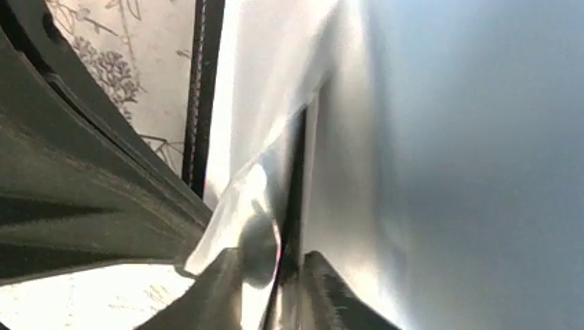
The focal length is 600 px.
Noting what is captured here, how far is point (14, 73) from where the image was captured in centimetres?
12.4

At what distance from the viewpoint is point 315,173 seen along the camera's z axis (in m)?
0.176

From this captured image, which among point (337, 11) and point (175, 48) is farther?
point (175, 48)

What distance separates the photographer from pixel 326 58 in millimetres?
172

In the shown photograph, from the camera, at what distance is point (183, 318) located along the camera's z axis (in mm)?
97

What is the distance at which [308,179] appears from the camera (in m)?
0.176

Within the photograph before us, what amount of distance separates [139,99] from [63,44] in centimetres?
5.4

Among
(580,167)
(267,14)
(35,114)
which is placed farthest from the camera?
(267,14)

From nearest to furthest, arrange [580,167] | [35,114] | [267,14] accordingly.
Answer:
[35,114] → [580,167] → [267,14]

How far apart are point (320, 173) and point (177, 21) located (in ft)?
0.232

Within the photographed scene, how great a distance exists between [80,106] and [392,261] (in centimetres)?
9.6

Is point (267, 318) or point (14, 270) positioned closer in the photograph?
point (14, 270)

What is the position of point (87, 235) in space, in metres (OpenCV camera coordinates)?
(-0.059, 0.020, 0.168)

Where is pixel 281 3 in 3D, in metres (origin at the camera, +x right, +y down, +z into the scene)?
(-0.003, -0.047, 0.176)

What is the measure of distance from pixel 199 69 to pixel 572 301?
0.423 ft

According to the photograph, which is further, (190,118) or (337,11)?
(190,118)

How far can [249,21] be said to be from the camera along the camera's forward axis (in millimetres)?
180

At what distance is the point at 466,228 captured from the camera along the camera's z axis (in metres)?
0.165

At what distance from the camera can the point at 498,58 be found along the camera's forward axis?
0.158 m

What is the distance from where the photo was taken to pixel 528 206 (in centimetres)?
15.9

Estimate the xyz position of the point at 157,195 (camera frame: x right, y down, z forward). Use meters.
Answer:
(-0.037, 0.008, 0.161)

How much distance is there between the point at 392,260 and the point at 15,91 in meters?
0.109

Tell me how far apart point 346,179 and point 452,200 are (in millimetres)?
30
